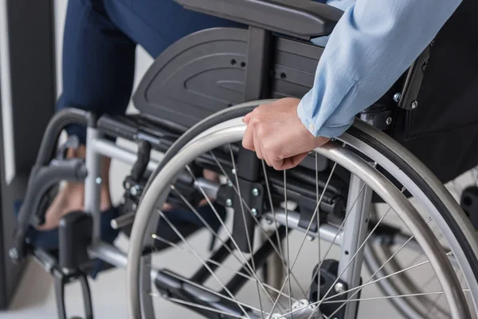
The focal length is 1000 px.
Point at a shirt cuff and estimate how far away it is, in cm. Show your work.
Location: (318, 127)
Endpoints: (297, 114), (340, 135)
Size in pixels = sqrt((340 - 297)**2 + (135 - 114)**2) = 48 px
True size ~ 9.0 cm
Depth = focal length * true size / size in pixels = 1000 * 9.0 / 48 = 187.5 cm
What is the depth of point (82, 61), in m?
2.569
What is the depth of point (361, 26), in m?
1.782
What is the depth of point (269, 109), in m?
1.950
